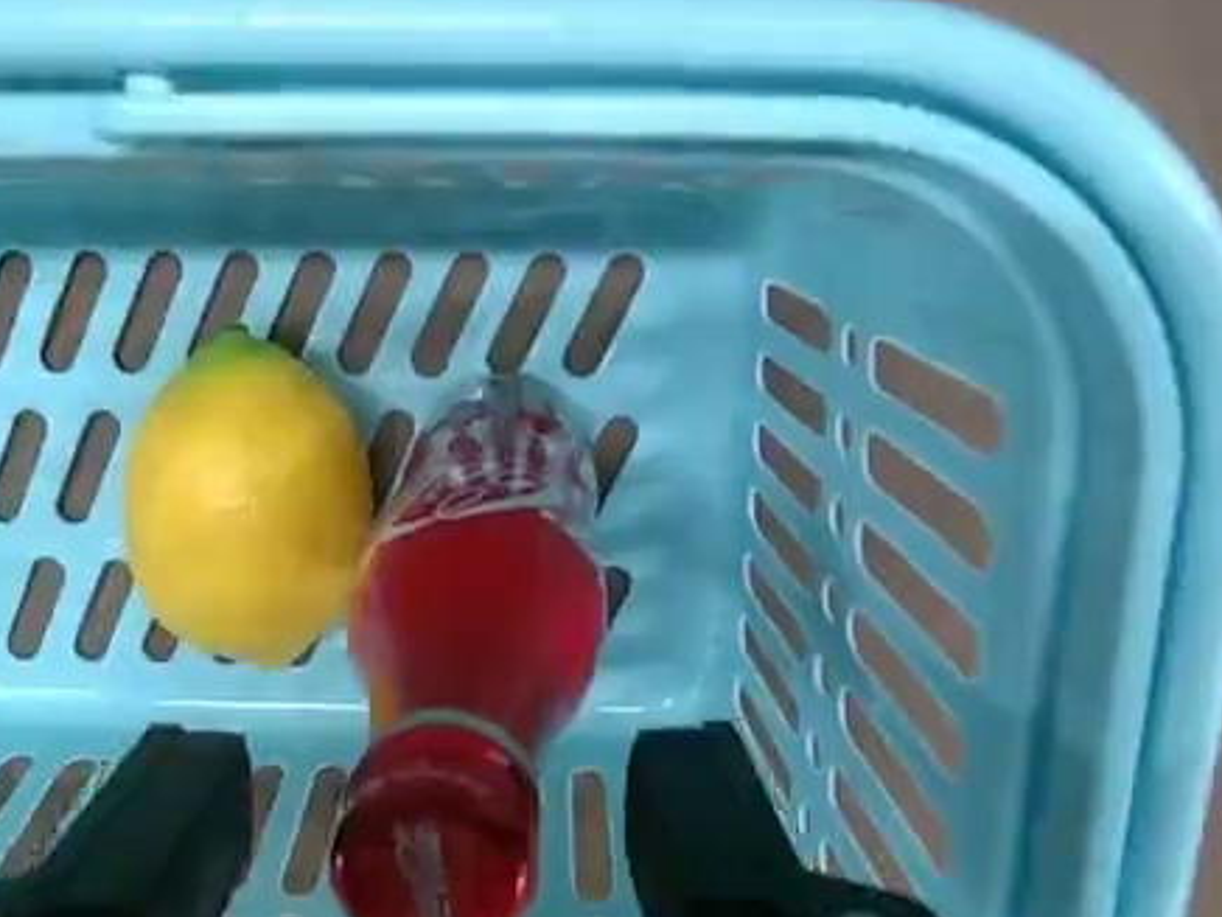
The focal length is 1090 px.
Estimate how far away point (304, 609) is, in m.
0.281
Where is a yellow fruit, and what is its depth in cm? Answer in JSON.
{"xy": [250, 500], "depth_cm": 26.8}
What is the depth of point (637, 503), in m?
0.323
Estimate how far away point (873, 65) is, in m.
0.122
